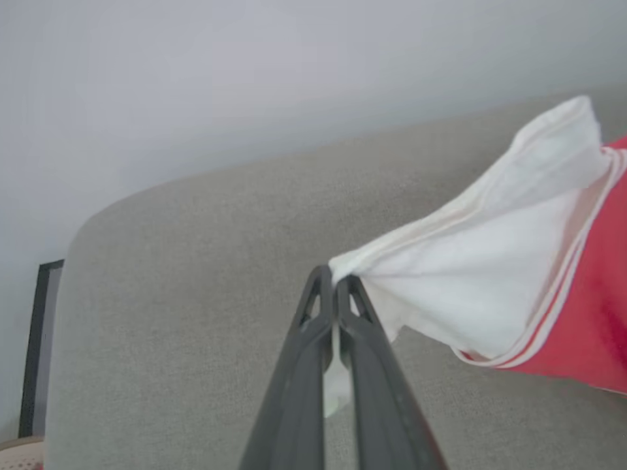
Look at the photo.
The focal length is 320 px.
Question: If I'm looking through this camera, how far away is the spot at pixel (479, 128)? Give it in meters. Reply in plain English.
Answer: Seen from the camera, the spot at pixel (479, 128) lies at a depth of 0.352 m.

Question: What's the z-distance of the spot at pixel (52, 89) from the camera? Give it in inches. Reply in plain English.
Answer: From the lens, the spot at pixel (52, 89) is about 15.4 in away.

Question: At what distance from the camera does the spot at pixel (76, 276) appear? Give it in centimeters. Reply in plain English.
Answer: The camera is separated from the spot at pixel (76, 276) by 32.3 cm.

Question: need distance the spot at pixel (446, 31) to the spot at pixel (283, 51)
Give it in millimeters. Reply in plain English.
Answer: distance from the spot at pixel (446, 31) to the spot at pixel (283, 51) is roughly 210 mm

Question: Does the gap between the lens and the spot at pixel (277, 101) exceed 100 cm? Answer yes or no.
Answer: no

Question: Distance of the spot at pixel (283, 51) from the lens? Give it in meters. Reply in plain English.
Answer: Relative to the camera, the spot at pixel (283, 51) sits at a depth of 0.394 m.

